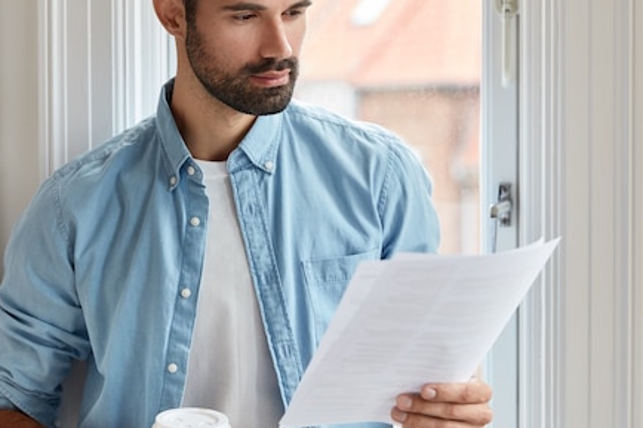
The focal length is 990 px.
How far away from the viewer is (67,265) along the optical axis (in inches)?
56.2

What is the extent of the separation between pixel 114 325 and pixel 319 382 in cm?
45

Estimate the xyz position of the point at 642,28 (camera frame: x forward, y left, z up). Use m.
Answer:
(1.19, -0.39, 0.22)

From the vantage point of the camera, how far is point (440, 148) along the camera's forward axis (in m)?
1.51

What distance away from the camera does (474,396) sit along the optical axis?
117 cm

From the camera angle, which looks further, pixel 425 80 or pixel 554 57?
pixel 425 80

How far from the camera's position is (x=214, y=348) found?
138 centimetres

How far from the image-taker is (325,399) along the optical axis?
3.51 feet

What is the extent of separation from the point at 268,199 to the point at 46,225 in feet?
1.07

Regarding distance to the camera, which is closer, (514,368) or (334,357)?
(334,357)

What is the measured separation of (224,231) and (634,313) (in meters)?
0.56

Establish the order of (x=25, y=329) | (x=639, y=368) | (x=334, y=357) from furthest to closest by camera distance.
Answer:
1. (x=25, y=329)
2. (x=639, y=368)
3. (x=334, y=357)

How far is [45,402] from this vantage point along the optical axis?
4.96 feet

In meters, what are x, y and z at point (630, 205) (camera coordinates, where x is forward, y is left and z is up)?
(1.20, -0.38, 0.01)

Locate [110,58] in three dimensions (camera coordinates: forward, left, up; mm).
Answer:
(1621, 343, 253)

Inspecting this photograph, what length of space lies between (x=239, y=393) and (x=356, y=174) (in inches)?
13.6

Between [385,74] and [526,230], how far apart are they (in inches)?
15.1

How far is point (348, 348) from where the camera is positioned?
102cm

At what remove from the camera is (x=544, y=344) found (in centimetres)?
129

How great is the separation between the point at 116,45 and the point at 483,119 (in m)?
0.62

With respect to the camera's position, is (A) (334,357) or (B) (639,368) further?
(B) (639,368)

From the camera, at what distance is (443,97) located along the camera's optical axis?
1.50 metres

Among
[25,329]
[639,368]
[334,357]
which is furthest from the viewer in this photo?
[25,329]
